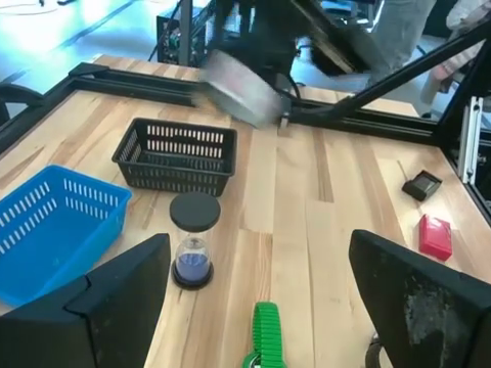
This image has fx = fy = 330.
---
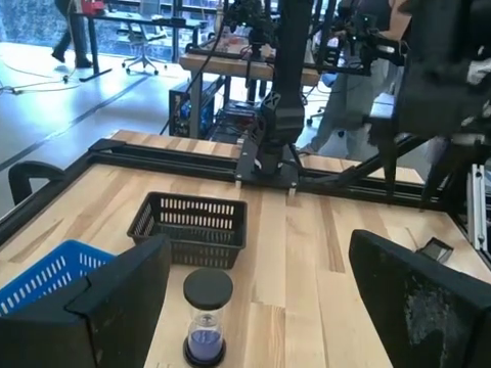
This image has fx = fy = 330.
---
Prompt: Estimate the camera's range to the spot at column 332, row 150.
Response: 2784 mm.

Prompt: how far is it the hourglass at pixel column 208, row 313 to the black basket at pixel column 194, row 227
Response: 222 mm.

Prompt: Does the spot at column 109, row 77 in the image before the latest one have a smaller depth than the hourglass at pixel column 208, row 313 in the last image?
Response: No.

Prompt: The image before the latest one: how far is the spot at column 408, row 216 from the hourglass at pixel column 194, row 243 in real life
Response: 329 mm.

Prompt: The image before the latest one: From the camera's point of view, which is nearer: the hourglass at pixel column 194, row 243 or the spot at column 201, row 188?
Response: The hourglass at pixel column 194, row 243.

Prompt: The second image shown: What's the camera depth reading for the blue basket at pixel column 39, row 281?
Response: 360 mm.

